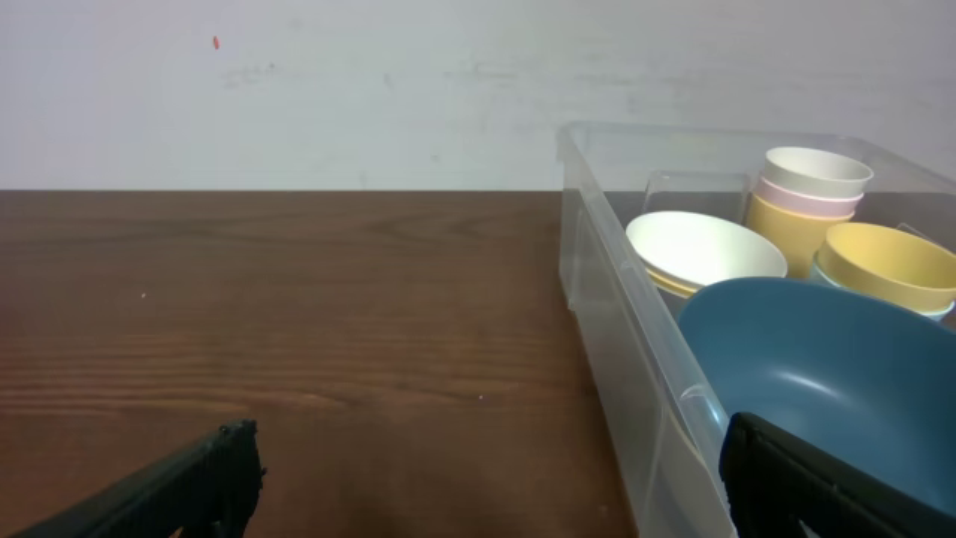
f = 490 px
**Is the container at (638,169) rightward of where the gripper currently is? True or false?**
true

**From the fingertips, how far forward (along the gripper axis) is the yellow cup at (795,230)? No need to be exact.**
The yellow cup at (795,230) is 28 centimetres ahead.

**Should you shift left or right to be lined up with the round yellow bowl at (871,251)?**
It's right for the round yellow bowl at (871,251).

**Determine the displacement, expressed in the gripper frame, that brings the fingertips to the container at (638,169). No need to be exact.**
The fingertips will meet the container at (638,169) after a gripper-frame move of 14 centimetres to the right, 4 centimetres down and 36 centimetres forward.

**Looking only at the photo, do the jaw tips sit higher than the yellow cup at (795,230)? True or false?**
False.

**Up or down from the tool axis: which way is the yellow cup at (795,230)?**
To aim directly at the yellow cup at (795,230), the end effector must shift, in its own frame, down.

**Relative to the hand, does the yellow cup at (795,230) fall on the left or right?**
Going by the photo, right.

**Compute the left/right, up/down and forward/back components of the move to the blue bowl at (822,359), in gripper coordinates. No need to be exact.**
The fingertips will meet the blue bowl at (822,359) after a gripper-frame move of 20 centimetres to the right, 10 centimetres down and 16 centimetres forward.

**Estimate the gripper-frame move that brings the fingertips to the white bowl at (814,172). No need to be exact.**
Using the gripper's own axes, the move from the fingertips to the white bowl at (814,172) is 27 centimetres to the right, 3 centimetres down and 32 centimetres forward.

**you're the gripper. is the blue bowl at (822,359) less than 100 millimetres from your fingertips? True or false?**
false

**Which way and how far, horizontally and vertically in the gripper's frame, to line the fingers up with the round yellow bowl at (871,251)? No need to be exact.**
Move the gripper 25 centimetres to the right and 5 centimetres down.

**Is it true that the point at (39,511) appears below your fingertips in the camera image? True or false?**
True.

